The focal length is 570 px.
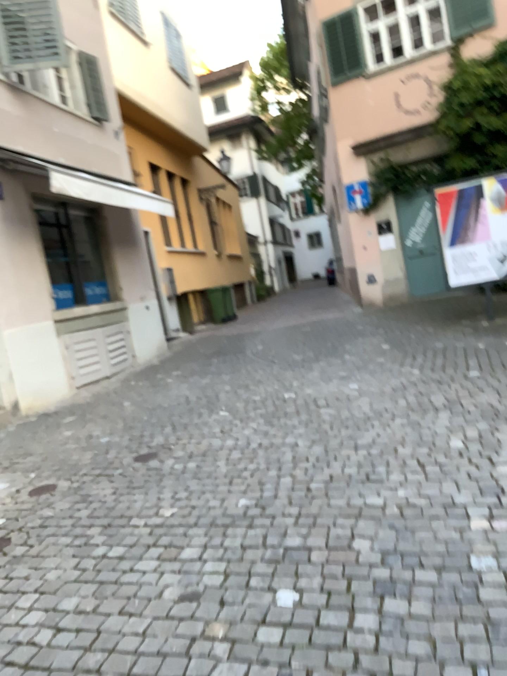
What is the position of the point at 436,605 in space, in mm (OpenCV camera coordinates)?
(692, 1035, 2150)

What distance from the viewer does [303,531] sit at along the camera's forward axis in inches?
111

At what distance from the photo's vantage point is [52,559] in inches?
114

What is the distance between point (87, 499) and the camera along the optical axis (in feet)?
12.0

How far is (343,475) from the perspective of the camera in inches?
136

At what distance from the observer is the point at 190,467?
3955mm

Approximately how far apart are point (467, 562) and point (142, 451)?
8.85 feet

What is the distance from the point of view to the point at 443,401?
456cm

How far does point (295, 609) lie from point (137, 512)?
1.40 m

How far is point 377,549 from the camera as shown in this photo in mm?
2574

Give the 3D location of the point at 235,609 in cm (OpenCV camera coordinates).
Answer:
(-7, 111, 225)

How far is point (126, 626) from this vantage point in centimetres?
225

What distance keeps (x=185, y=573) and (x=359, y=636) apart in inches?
34.7

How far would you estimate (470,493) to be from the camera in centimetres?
300

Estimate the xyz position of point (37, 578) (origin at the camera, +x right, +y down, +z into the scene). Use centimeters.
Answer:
(-103, 119, 273)
